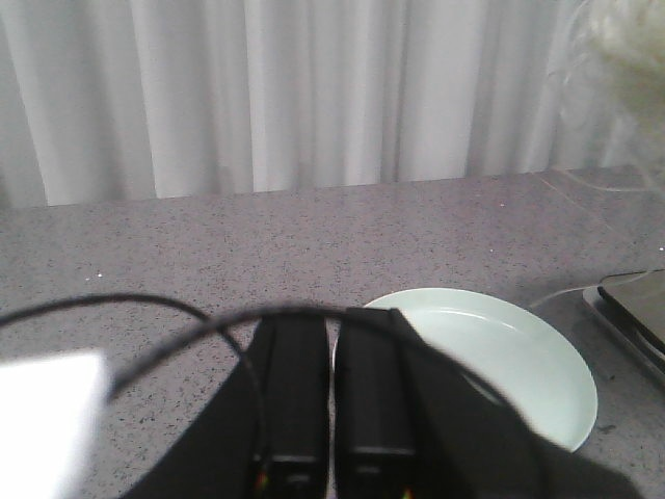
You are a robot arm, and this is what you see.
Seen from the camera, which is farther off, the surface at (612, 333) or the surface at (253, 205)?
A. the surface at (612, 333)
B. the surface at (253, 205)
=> B. the surface at (253, 205)
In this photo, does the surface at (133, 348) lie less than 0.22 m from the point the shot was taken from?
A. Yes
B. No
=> B. No
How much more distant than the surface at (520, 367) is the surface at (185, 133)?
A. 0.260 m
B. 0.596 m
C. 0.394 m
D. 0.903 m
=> A. 0.260 m
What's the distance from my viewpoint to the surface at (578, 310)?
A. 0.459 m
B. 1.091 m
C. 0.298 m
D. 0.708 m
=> A. 0.459 m
